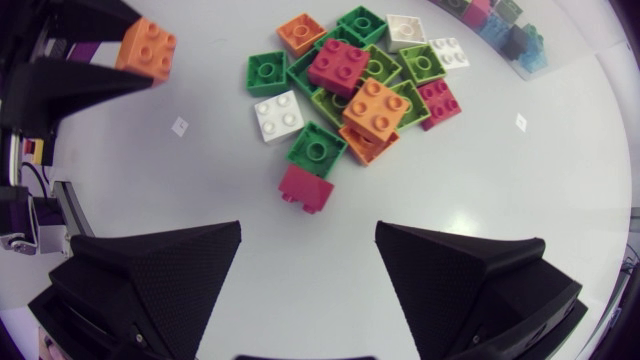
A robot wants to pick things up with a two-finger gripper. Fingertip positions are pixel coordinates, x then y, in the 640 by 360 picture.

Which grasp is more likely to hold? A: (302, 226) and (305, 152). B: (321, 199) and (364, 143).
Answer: A

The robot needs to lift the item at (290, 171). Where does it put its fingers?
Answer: [[287, 217], [328, 161]]

